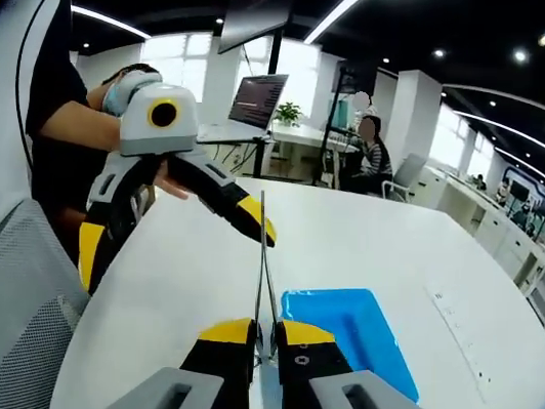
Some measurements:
The camera's distance to point (196, 66) comes out to 352.4 centimetres.
For point (223, 84) versus point (143, 268), the deeper object is point (223, 84).
Checking point (428, 202) against point (411, 315), the one with less depth is point (411, 315).
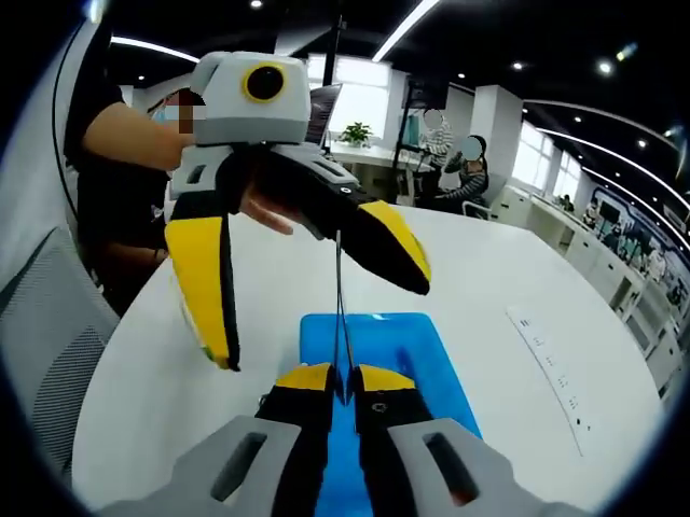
The camera's distance to point (209, 191) comes out to 8.1 centimetres.
For point (371, 391) versus point (497, 125), the deeper object is point (497, 125).
Checking point (354, 346) against point (391, 73), the one with less depth is point (354, 346).
